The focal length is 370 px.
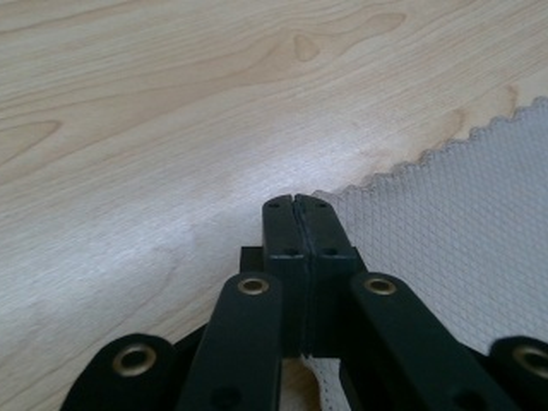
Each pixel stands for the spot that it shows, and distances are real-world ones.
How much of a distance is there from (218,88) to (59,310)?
98mm

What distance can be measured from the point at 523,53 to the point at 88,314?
0.222m

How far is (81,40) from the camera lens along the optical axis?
0.483 feet

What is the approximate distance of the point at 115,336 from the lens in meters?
0.108

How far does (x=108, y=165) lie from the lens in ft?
0.422

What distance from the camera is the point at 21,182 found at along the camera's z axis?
0.397 ft

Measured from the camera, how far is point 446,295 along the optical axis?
0.368 feet

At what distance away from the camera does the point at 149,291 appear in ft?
0.376

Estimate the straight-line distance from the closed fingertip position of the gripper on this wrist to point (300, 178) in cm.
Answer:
3.1

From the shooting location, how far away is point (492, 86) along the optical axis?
0.174m

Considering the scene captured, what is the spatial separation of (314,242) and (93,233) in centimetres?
7.6

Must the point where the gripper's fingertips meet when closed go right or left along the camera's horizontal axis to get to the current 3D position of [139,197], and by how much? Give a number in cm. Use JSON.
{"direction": "left", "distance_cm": 5.1}

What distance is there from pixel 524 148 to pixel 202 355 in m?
0.166

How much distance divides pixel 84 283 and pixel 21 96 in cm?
7.6

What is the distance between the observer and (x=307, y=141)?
14.6 centimetres

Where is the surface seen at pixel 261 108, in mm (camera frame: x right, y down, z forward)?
(-5, -39, 149)

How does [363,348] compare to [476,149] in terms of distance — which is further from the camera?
[476,149]

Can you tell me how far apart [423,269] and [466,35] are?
0.417 feet

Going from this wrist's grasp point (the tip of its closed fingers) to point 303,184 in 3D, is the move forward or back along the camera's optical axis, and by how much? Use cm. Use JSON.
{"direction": "forward", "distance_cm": 2.5}

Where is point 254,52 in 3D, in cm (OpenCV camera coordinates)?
(-0.9, -6.6, 16.0)

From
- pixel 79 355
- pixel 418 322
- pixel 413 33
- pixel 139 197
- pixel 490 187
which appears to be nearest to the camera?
pixel 418 322

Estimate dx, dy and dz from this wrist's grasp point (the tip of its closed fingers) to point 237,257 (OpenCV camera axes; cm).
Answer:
(-1.7, 1.0, 1.0)

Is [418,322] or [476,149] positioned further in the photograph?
[476,149]

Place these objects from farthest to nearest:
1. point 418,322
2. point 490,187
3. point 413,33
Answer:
1. point 413,33
2. point 490,187
3. point 418,322

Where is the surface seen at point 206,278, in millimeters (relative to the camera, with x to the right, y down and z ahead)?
(-22, 24, 119)

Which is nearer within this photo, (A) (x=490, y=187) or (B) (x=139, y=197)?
(B) (x=139, y=197)

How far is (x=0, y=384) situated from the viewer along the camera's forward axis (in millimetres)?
98
